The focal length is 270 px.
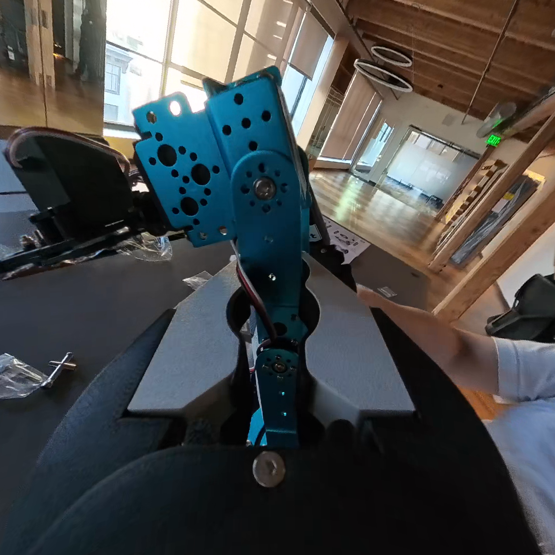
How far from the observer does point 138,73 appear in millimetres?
3336

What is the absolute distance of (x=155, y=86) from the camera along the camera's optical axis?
3574mm

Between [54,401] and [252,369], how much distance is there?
212mm

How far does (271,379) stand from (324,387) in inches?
2.77

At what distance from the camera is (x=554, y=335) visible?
2.526 meters

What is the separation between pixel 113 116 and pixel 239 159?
433.2 centimetres

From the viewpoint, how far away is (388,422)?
61mm

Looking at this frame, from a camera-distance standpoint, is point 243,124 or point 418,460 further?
point 243,124

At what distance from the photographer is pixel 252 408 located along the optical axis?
1.059ft

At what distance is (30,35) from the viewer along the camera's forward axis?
1.998 meters

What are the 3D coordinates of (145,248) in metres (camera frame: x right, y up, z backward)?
(-0.264, 0.057, -0.545)

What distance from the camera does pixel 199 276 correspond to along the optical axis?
0.542m

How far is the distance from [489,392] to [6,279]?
712 millimetres

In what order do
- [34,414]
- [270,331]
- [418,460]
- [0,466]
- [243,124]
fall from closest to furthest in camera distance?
[418,460]
[243,124]
[270,331]
[0,466]
[34,414]

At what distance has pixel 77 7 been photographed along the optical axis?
2.125 metres

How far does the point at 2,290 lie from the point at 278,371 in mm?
433

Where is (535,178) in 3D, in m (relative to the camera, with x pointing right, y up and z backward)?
(4.708, 1.800, -4.970)

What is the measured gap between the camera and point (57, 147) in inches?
4.19

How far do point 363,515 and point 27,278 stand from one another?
1.675 ft

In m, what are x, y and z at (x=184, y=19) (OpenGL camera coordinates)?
(-1.143, 3.164, -3.366)

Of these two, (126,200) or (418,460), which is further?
(126,200)

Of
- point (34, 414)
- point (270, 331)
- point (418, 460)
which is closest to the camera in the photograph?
point (418, 460)
